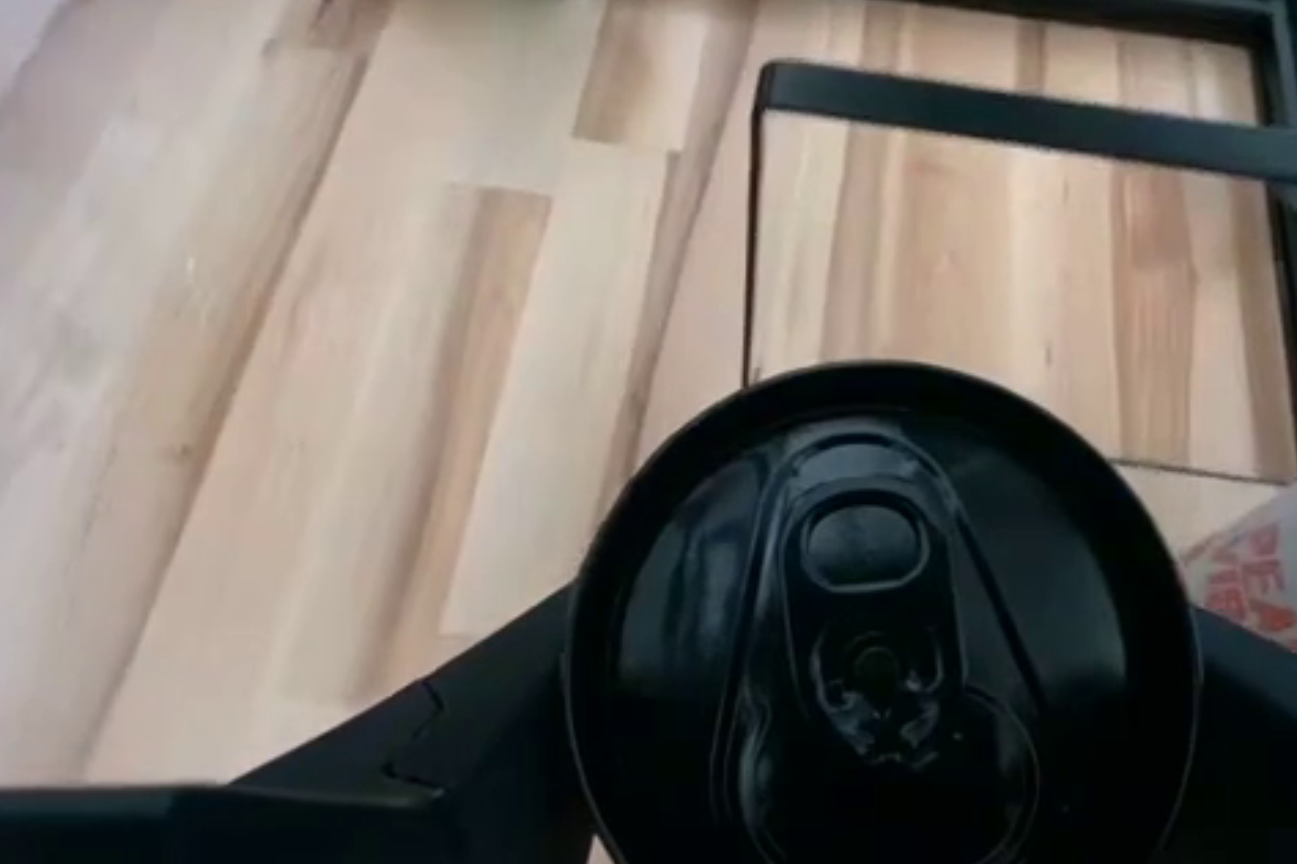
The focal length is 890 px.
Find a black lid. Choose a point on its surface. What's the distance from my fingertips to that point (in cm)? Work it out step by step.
Where the fingertips would meet: pixel (867, 601), depth ≈ 10.9 cm
Black lid: pixel (881, 648), depth ≈ 8.0 cm
Forward = object depth − fingertip depth = 8.0 − 10.9 = -2.9 cm
Right of the fingertips ≈ -0.2 cm
Down from the fingertips ≈ -0.1 cm
Straight-line distance = √(forward² + right² + down²) = √((-2.9)² + (-0.2)² + (-0.1)²) = 2.9 cm
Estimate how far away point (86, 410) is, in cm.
31.2
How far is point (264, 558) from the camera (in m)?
0.29
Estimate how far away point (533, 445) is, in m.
0.32
